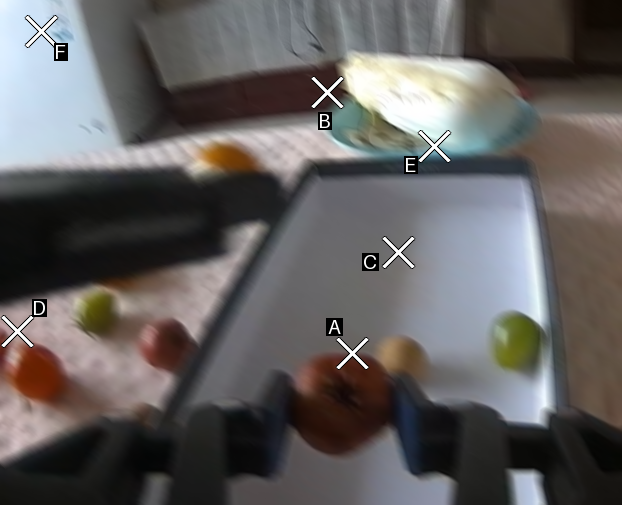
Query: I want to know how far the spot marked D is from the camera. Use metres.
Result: ~0.353 m
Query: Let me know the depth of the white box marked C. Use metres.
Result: ~0.341 m
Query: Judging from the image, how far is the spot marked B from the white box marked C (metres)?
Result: ~1.562 m
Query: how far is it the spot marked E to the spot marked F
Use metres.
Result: ~1.785 m
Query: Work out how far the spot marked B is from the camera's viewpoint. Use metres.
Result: ~1.785 m
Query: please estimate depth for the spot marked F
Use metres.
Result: ~1.586 m
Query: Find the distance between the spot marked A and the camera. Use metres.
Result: ~0.275 m
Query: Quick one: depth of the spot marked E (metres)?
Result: ~0.462 m
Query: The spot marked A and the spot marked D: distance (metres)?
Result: ~0.275 m
